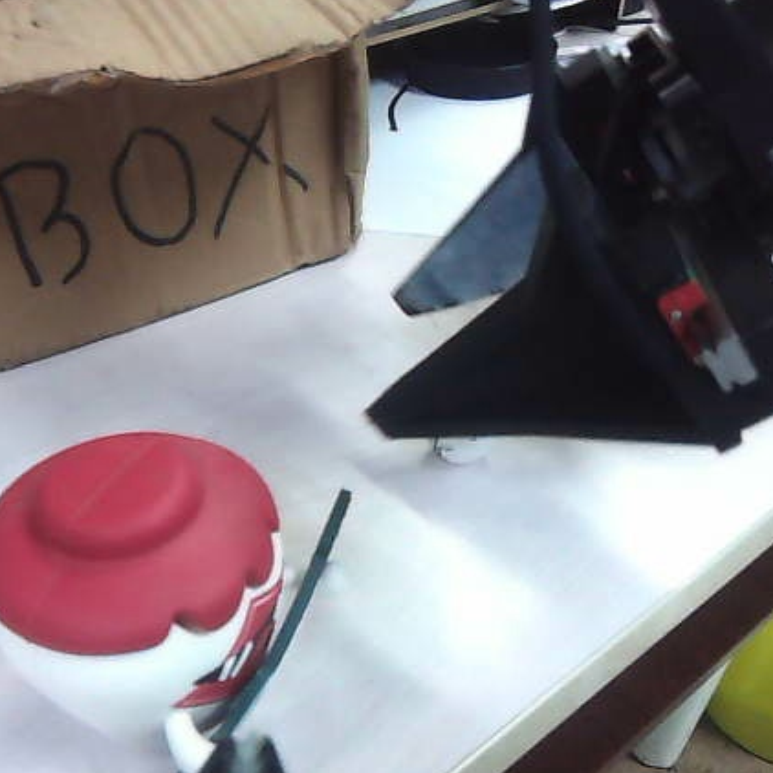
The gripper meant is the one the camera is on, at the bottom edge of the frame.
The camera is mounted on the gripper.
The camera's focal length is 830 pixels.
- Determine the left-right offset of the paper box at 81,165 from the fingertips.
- left by 0.083 metres
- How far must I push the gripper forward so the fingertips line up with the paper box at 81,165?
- 0.245 metres
